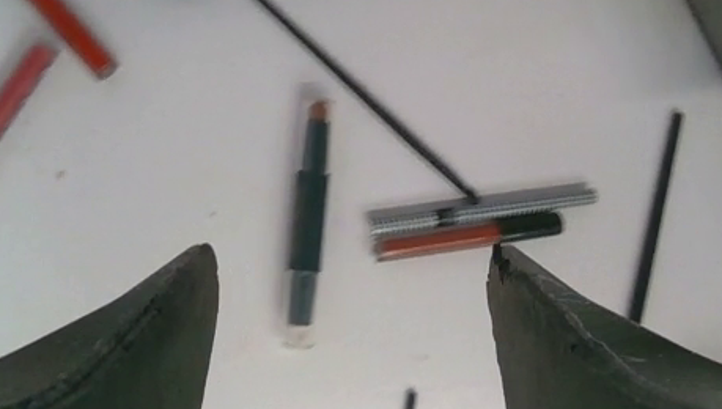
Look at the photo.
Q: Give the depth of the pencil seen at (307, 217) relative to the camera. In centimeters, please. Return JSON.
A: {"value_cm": 32.9}
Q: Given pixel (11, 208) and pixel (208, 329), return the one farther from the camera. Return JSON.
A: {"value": "pixel (11, 208)"}
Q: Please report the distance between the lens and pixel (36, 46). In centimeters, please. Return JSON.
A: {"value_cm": 30.3}
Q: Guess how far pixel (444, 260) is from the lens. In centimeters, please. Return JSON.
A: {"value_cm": 35.9}
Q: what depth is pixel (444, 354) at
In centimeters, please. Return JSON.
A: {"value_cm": 35.9}
